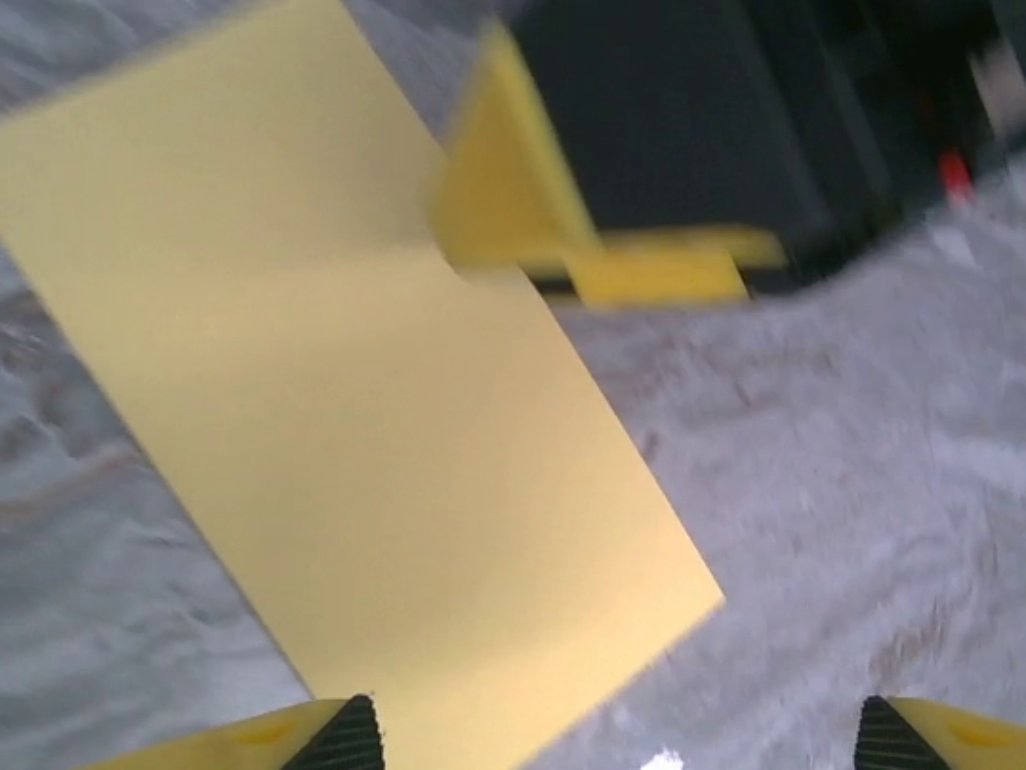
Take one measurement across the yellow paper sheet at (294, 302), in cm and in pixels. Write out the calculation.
Physical span ≈ 20.8 cm
Endpoints: (135, 67), (575, 719)
Span in the image = √((575 - 135)² + (719 - 67)²) = 787 px
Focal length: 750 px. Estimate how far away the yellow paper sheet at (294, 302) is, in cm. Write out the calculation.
Depth = focal length × physical span / span in the image = 750 × 20.8 / 787 = 19.8 cm
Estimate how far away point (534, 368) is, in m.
0.230
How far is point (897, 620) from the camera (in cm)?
28.1
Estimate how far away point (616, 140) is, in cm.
11.4
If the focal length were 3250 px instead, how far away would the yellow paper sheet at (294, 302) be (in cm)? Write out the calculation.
Depth = focal length × physical span / span in the image = 3250 × 20.8 / 787 = 85.9 cm
